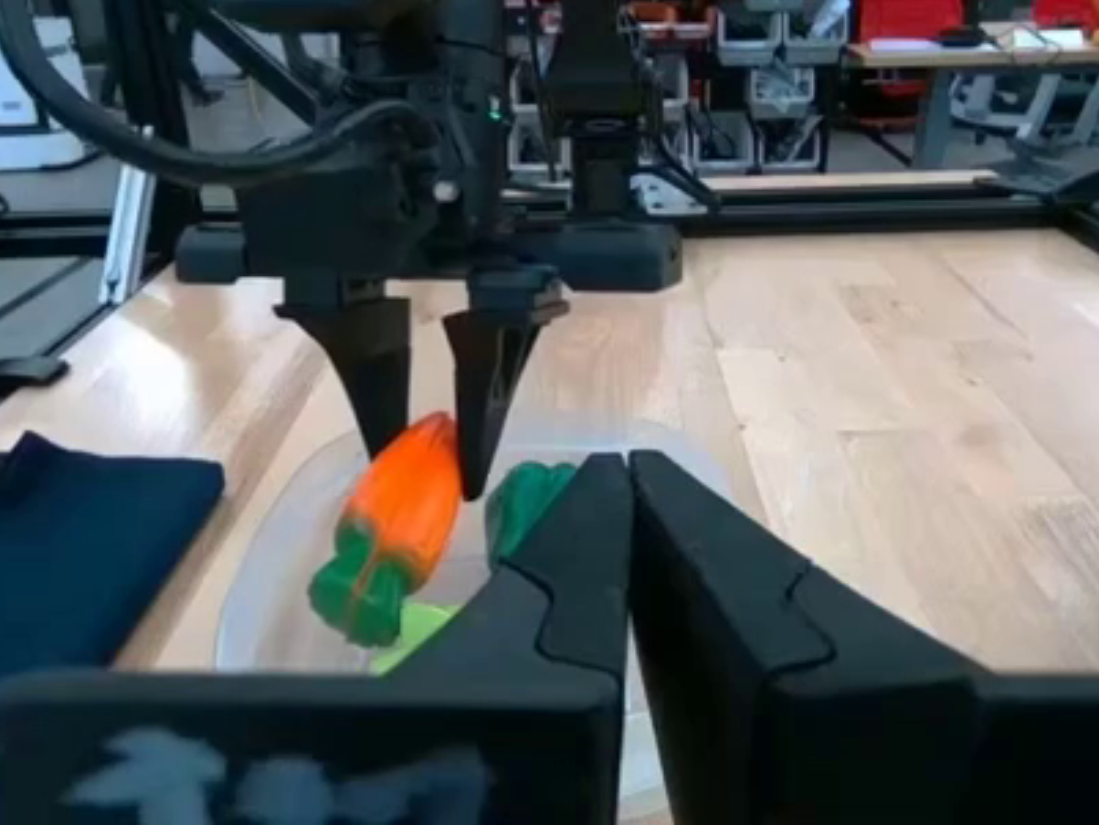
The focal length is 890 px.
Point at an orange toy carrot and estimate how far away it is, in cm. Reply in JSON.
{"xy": [401, 511], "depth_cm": 29.9}
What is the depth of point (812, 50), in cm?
215.0
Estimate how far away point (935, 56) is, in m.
2.14
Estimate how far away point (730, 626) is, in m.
0.06
